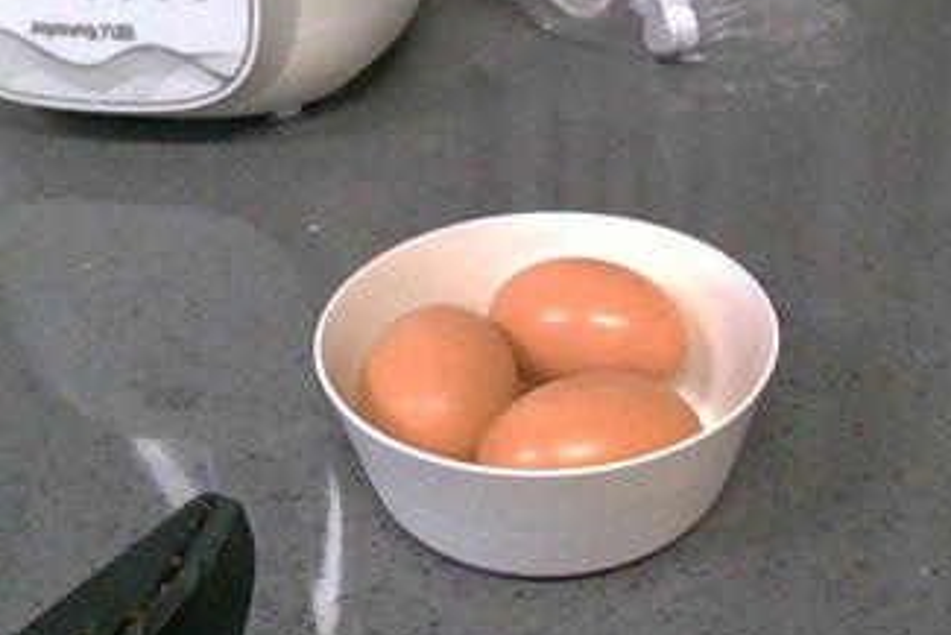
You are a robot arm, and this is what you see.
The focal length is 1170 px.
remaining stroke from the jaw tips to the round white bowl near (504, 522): 5 inches.
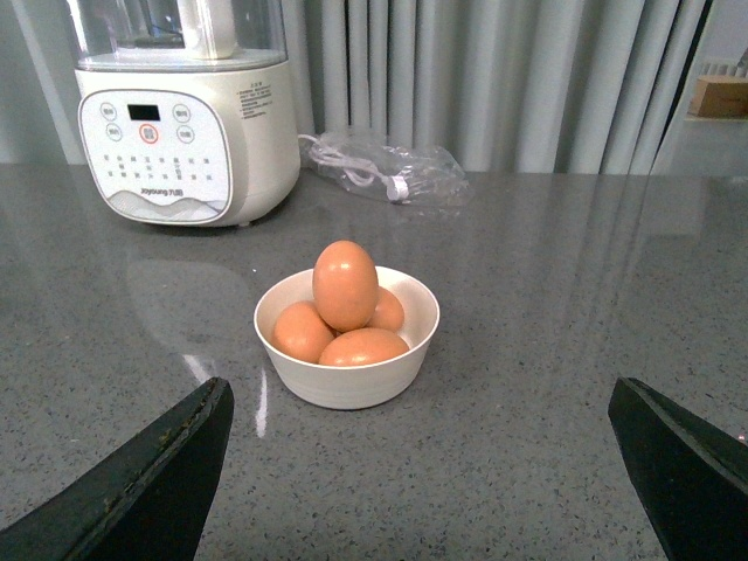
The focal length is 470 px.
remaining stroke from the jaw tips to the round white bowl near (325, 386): 5 inches.
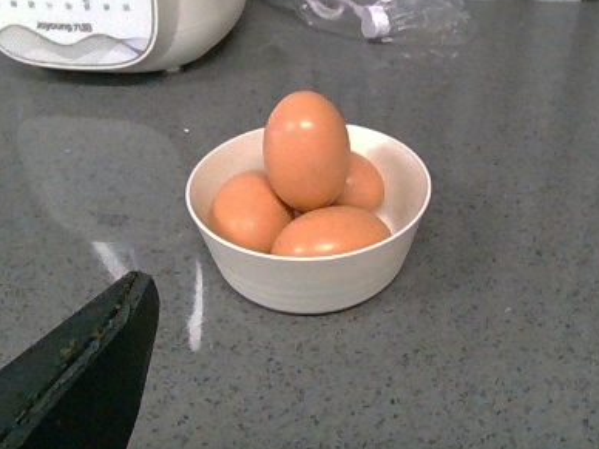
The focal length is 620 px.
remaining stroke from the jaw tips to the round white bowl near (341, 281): 5 inches.
